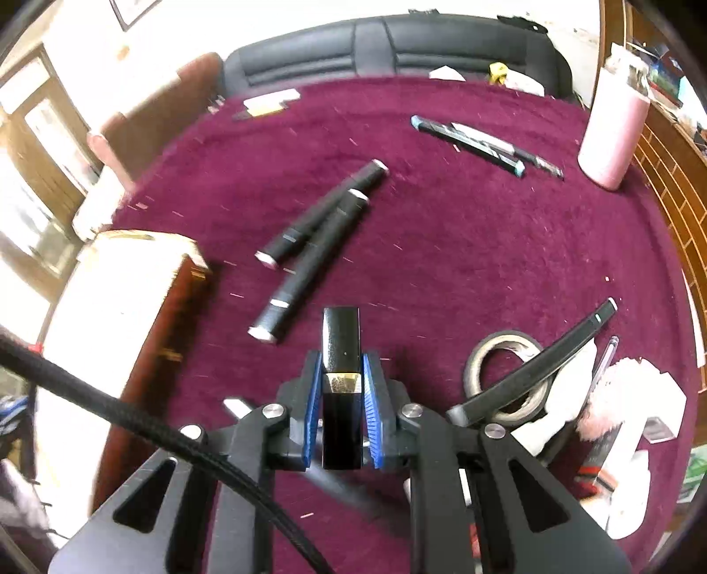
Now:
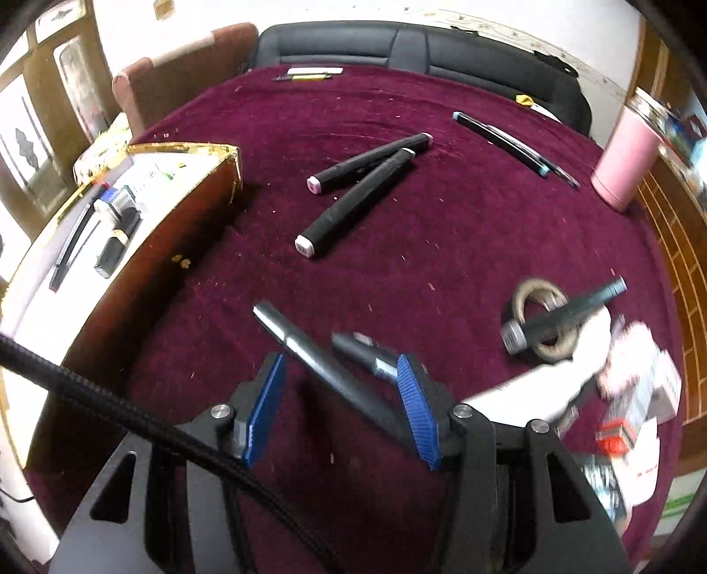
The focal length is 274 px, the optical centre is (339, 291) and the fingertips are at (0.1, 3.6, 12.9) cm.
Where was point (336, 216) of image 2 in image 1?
[285, 297]
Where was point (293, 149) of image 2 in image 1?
[251, 211]
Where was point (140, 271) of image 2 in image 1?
[136, 388]
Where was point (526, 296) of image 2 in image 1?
[484, 356]
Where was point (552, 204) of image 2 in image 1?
[530, 211]
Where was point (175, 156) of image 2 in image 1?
[146, 245]
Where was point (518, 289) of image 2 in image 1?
[475, 353]
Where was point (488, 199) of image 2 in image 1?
[451, 230]
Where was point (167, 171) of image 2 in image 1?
[141, 265]
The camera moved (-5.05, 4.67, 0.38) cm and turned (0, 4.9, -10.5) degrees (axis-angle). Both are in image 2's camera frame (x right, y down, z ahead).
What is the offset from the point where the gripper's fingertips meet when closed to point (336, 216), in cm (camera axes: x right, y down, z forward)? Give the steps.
In image 1: (285, 297)
Lens distortion: small
With the camera's turn undone = (285, 297) rotated by (0, -4.9, 10.5) degrees = (260, 285)
Parallax in x = 260 - 336 = -76 px
Pixels from centre = 260 - 339 = -79 px
Depth = (focal length * move right - pixels from centre * move ahead) / parallax = (274 * (-5.05) - (-79) * 0.38) / (-76) = (-1383.7 - (-30.02)) / (-76) = -1353.68 / (-76) = 17.8 cm
Right of the camera ~ -0.3 cm
Down from the camera ~ -5.0 cm
From the fingertips = (right, down, depth) - fingertips = (-0.3, -5.0, 17.8) - (0.1, 3.6, 12.9) = (-0.4, -8.6, 4.9) cm
Is that point where the fingertips would close? no
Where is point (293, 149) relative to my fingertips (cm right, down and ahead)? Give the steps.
In image 1: (251, 211)
Lens distortion: significant, but it mostly cancels in the depth
With the camera's turn undone = (251, 211) rotated by (0, -4.9, 10.5) degrees = (241, 191)
Parallax in x = 241 - 293 = -52 px
Pixels from centre = 241 - 339 = -98 px
Depth = (focal length * move right - pixels from centre * move ahead) / parallax = (274 * (-5.05) - (-98) * 0.38) / (-52) = (-1383.7 - (-37.24)) / (-52) = -1346.46 / (-52) = 25.9 cm
Right of the camera ~ -4.9 cm
Down from the camera ~ -15.0 cm
From the fingertips = (right, down, depth) - fingertips = (-4.9, -15.0, 25.9) - (0.1, 3.6, 12.9) = (-5.0, -18.6, 13.0) cm
Is that point where the fingertips would close? no
